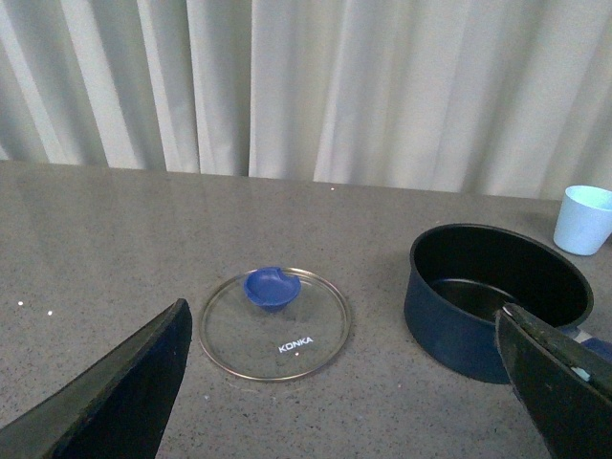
Query: Tell me if the spot at pixel 56,242 is beyond 30 centimeters from the camera.
Result: Yes
Query: In this picture, how far from the camera is the spot at pixel 367,230?
Result: 59.9 centimeters
Query: Tell which is farther away: the spot at pixel 219,427 or the spot at pixel 150,218.
Result: The spot at pixel 150,218
Query: Is the spot at pixel 356,14 more in the foreground than the spot at pixel 325,163?
Result: Yes
Query: Find the depth of the spot at pixel 325,40.
Result: 63.1 centimeters
